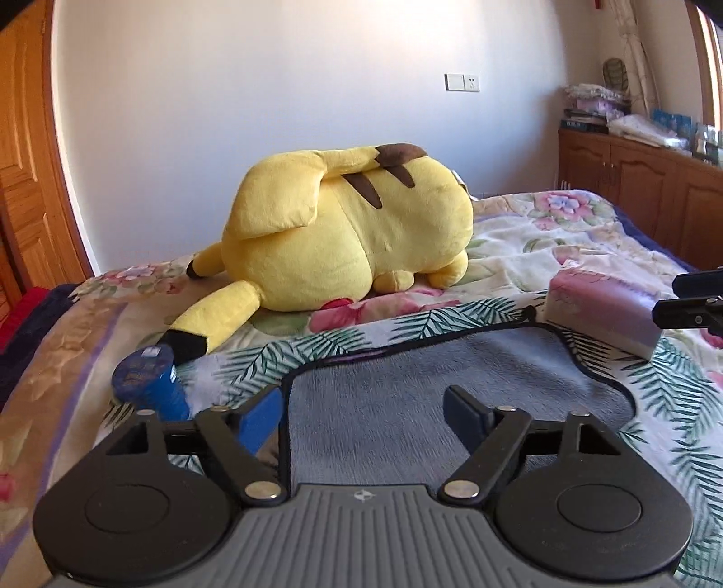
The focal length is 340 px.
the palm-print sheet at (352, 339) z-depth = 35.3 centimetres.
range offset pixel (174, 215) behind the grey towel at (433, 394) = 95.7 centimetres.
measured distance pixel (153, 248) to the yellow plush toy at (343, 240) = 126.6 centimetres.
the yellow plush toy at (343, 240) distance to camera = 41.7 centimetres.
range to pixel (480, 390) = 26.4 centimetres.
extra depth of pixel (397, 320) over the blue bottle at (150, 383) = 14.8 centimetres.
